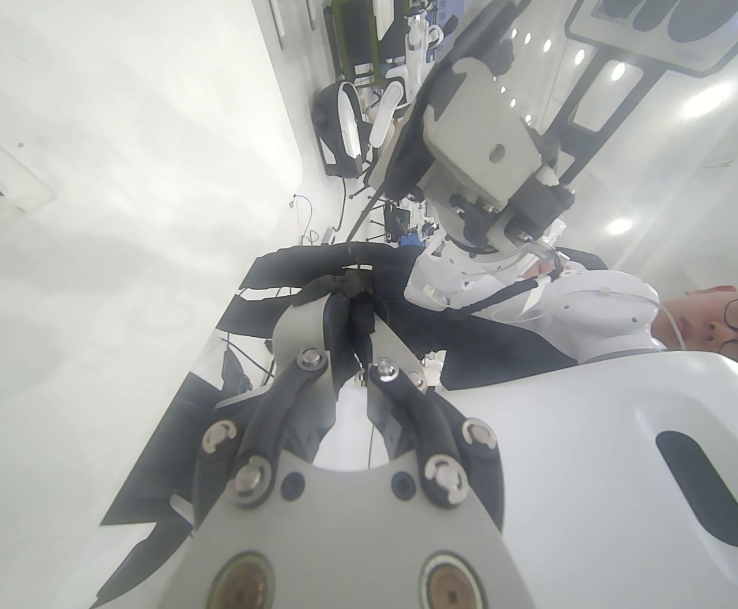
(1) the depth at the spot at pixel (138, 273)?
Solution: roughly 25.8 cm
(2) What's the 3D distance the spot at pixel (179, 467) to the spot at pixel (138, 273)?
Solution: roughly 54.0 cm
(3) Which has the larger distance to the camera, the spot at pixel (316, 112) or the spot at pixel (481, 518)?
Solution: the spot at pixel (316, 112)
